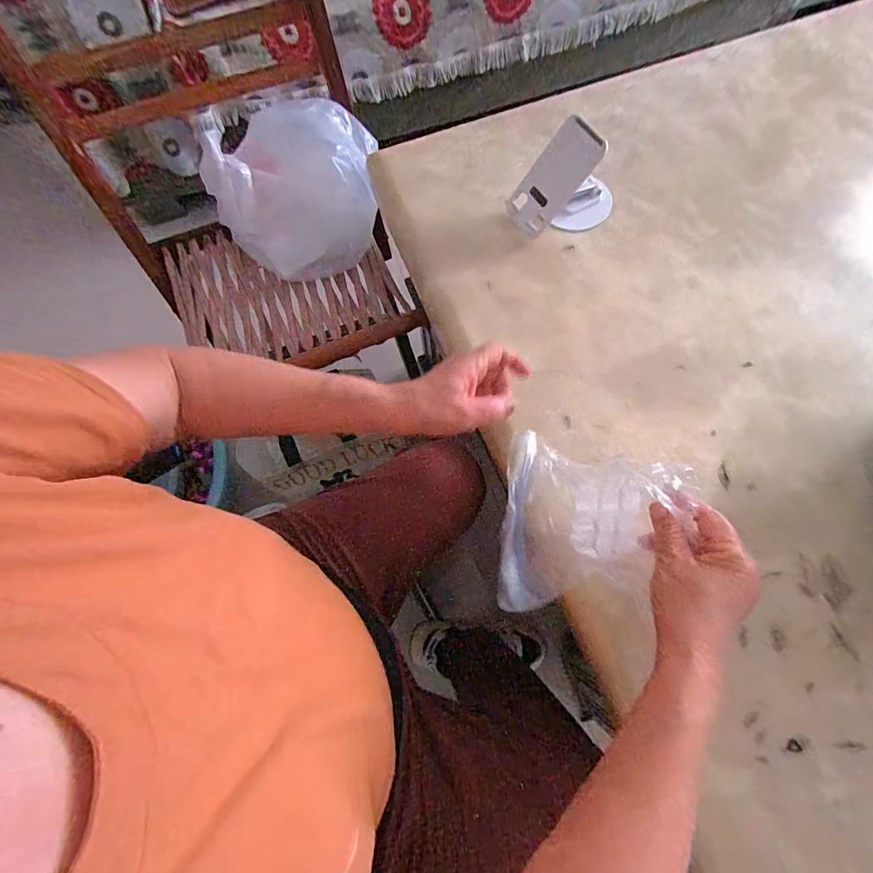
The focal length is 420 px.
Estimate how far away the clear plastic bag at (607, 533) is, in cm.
36.8
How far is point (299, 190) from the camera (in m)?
0.559
